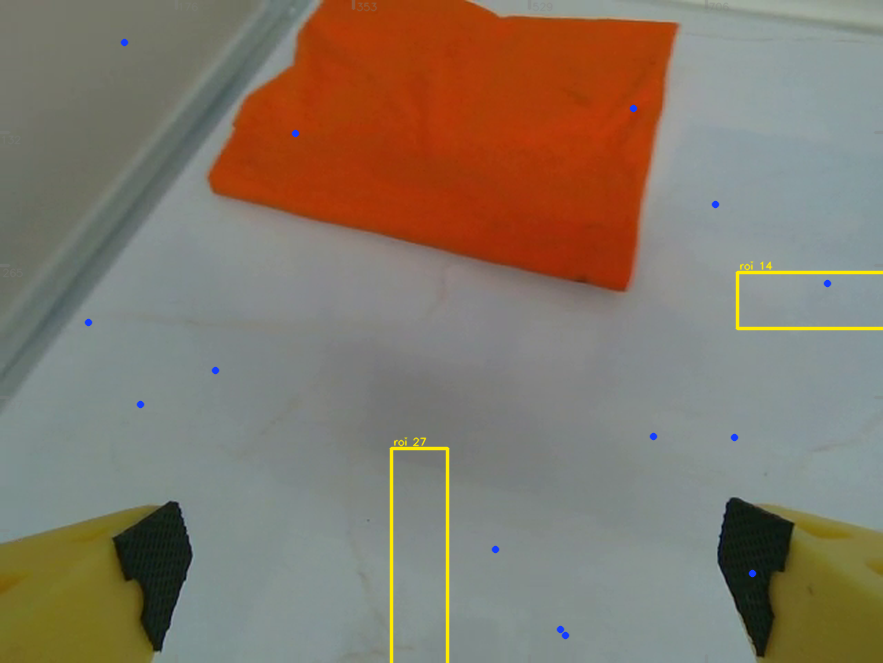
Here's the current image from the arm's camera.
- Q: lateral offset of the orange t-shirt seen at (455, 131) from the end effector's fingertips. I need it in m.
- right by 0.005 metres
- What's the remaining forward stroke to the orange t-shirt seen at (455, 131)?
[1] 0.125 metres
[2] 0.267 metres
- [2]
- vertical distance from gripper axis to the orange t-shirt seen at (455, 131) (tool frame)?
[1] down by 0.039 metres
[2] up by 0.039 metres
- [2]
